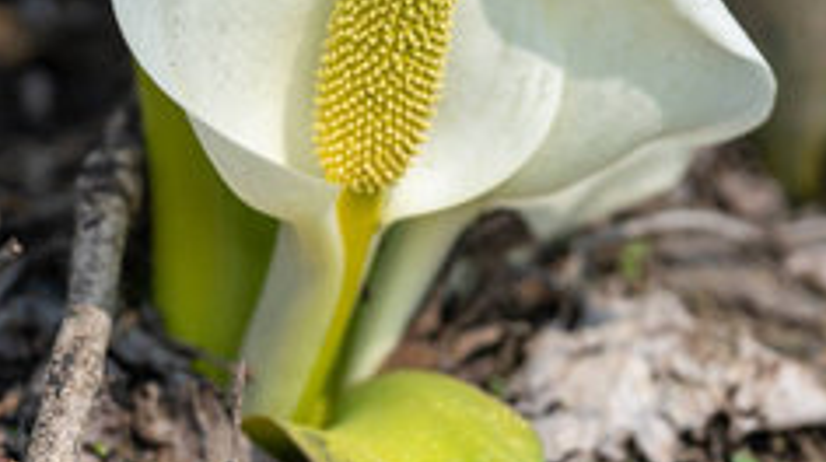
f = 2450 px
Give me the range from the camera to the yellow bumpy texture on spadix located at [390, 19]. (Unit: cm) 48.4 cm
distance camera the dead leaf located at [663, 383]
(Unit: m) 0.613 m
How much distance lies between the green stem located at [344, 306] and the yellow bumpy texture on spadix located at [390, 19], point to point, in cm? 8.6 cm
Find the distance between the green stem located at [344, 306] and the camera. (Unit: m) 0.541 m
